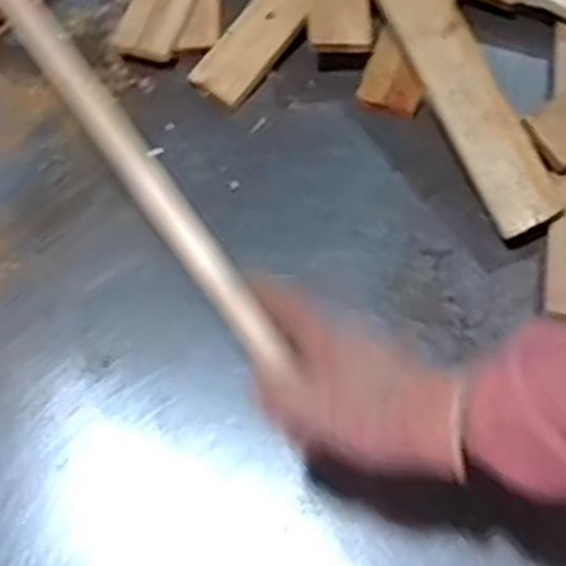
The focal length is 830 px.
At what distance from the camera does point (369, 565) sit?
2.033ft

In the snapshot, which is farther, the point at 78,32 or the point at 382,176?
the point at 78,32

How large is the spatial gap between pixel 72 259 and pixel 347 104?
29.7 centimetres

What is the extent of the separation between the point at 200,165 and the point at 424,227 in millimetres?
219

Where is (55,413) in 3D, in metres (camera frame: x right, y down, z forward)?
(-0.186, 0.106, 0.702)

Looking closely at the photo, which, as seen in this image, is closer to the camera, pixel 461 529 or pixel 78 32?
pixel 461 529

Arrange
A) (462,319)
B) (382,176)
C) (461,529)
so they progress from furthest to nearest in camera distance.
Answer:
(382,176)
(462,319)
(461,529)

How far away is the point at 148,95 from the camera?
81.3 cm

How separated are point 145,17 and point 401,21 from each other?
0.864 feet

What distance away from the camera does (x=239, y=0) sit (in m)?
0.885

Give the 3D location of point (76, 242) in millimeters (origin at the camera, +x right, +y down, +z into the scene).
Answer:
(-186, -38, 759)

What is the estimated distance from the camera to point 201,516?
0.659 metres

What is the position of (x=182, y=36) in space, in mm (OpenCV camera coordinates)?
(-104, -254, 839)

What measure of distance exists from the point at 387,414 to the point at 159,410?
0.272 meters

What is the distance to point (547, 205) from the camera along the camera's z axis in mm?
703

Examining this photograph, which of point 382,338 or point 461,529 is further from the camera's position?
point 382,338

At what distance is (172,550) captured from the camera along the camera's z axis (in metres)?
0.650

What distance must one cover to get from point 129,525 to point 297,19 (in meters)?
0.489

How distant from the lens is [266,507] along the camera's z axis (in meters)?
0.652

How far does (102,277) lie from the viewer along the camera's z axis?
0.741 m

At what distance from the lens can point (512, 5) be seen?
2.703 ft

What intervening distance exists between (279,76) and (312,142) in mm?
84

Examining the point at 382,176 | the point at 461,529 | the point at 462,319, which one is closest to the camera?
the point at 461,529
